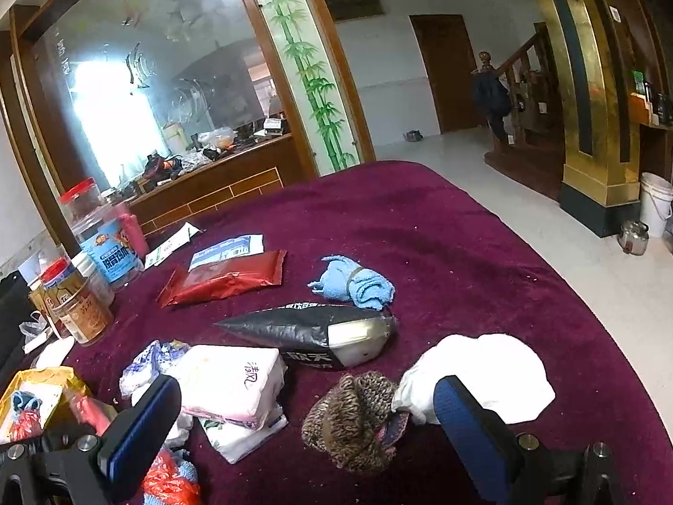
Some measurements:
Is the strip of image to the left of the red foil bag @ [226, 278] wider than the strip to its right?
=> No.
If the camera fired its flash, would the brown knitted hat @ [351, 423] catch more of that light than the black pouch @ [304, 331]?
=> Yes.
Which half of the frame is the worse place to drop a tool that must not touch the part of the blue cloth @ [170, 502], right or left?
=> Left.
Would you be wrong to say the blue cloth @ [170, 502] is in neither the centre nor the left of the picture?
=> Yes.
